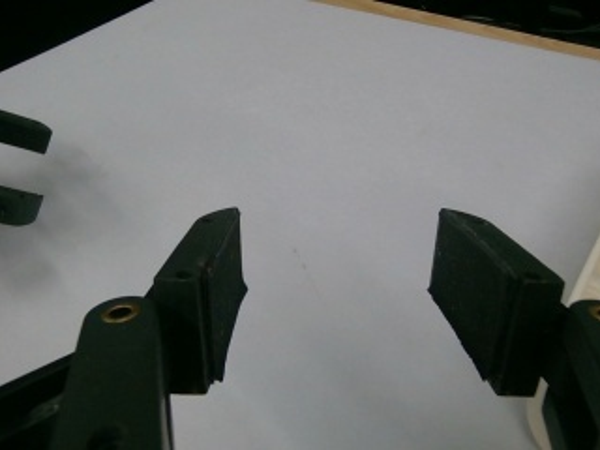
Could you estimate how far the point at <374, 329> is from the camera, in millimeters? In this image, the depth of the point at <374, 329> is roughly 218 millimeters.
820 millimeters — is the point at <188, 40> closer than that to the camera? yep
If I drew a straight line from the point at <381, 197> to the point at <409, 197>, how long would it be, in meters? The vector from the point at <381, 197> to the point at <409, 197> has a length of 0.019 meters.
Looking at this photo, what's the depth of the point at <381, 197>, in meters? Seen from the camera, the point at <381, 197> lies at a depth of 0.276 meters.
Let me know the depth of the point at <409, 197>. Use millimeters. The distance between the lens and the point at <409, 197> is 274 millimeters.
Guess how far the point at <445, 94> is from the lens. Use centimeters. Measured from the camera, the point at <445, 94> is 34.4 centimeters away.
